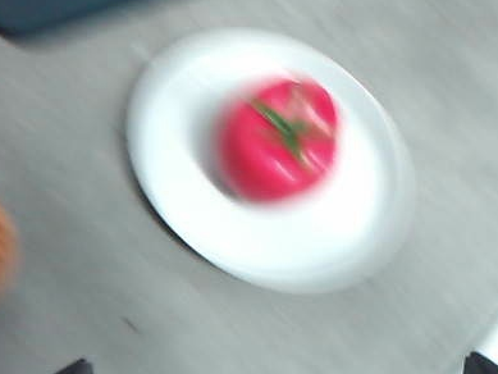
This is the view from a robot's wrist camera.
Q: Give a pixel on a tomato, and its distance along the optical axis in inches. If it isn't there, say "missing".
A: [278, 137], 13.9 inches
Q: find the forward offset of the plate @ [355, 223] from the fingertips along the approach axis
If it isn't there, say "missing".
A: About 10.5 inches along the axis.
